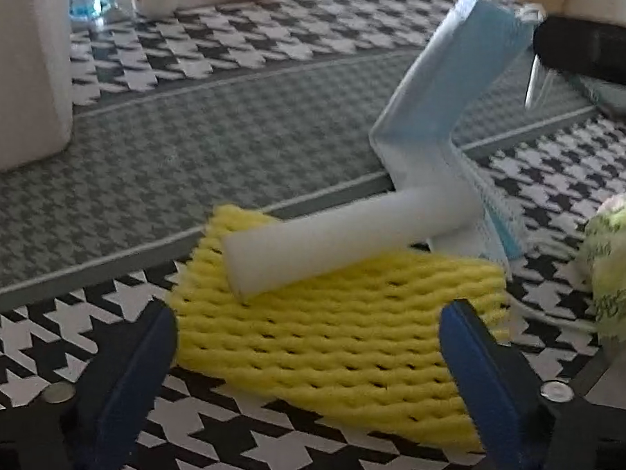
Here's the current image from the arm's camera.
Input: In the real world, how wide is the white foam tube at pixel (266, 258)?
Output: 2.0cm.
Input: Depth of the green packet from the viewer?
(1) 14.2cm
(2) 7.2cm
Output: 1
Input: Quick one: depth of the white foam tube at pixel (266, 258)?
(1) 13.2cm
(2) 6.4cm
(3) 27.2cm
(4) 3.1cm
Output: 1
